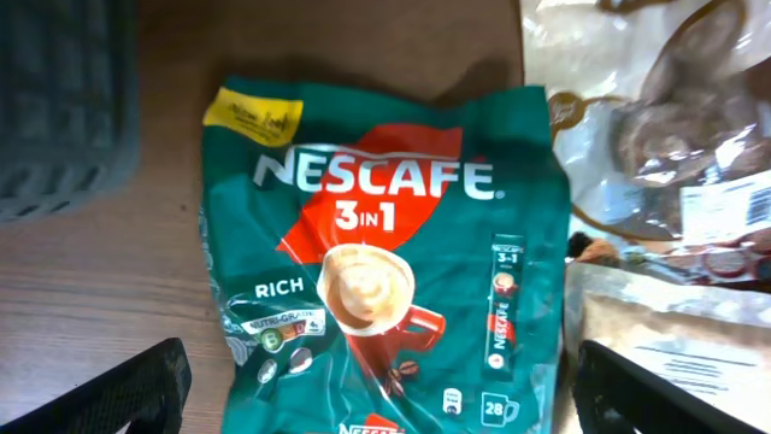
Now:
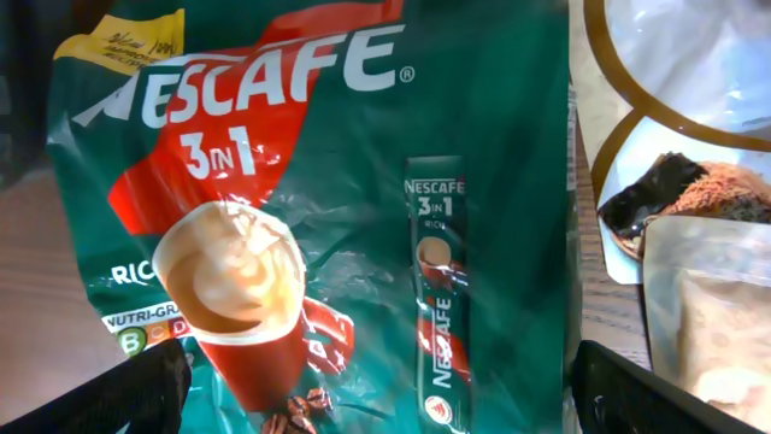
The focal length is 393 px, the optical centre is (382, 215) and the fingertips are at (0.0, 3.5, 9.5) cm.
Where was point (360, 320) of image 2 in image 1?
[448, 316]
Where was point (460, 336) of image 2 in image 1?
[512, 321]
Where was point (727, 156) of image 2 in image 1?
[601, 235]
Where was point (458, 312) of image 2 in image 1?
[511, 310]
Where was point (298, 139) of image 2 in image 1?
[429, 216]
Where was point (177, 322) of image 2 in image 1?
[298, 324]
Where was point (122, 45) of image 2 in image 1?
[243, 116]
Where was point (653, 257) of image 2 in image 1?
[569, 283]
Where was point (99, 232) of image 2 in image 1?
[247, 259]
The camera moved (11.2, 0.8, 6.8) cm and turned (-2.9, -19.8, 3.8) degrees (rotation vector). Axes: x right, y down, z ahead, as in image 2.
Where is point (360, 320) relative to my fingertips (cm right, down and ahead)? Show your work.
Same point in image 1: (448, 316)
Lens distortion: small
Corrected for the turn = (448, 316) rotated by (2.9, 19.8, -3.8) degrees = (608, 297)
Parallax in x = 608 - 360 = 248 px
Pixels from centre = 608 - 382 = 226 px
Depth = (focal length * move right - pixels from centre * move ahead) / parallax = (393 * 11.2 - 226 * 6.8) / 248 = (4401.6 - 1536.8) / 248 = 2864.8 / 248 = 11.6 cm
Right of the camera = (x - centre x) * depth / focal length = (360 - 382) * 11.6 / 393 = -0.6 cm
Down from the camera = (y - centre y) * depth / focal length = (320 - 215) * 11.6 / 393 = 3.1 cm
Offset = (right, down, depth) - fingertips = (-0.6, 3.1, 11.6) - (0.0, 3.5, 9.5) = (-0.6, -0.4, 2.1) cm
Between the fingers? no
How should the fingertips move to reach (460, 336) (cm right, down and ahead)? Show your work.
Same point in image 1: (512, 321)
Lens distortion: small
Corrected for the turn = (512, 321) rotated by (2.9, 19.8, -3.8) degrees = (695, 304)
Parallax in x = 695 - 460 = 235 px
Pixels from centre = 695 - 382 = 313 px
Depth = (focal length * move right - pixels from centre * move ahead) / parallax = (393 * 11.2 - 313 * 6.8) / 235 = (4401.6 - 2128.4) / 235 = 2273.2 / 235 = 9.7 cm
Right of the camera = (x - centre x) * depth / focal length = (460 - 382) * 9.7 / 393 = 1.9 cm
Down from the camera = (y - centre y) * depth / focal length = (336 - 215) * 9.7 / 393 = 3.0 cm
Offset = (right, down, depth) - fingertips = (1.9, 3.0, 9.7) - (0.0, 3.5, 9.5) = (1.9, -0.5, 0.2) cm
Between the fingers? yes
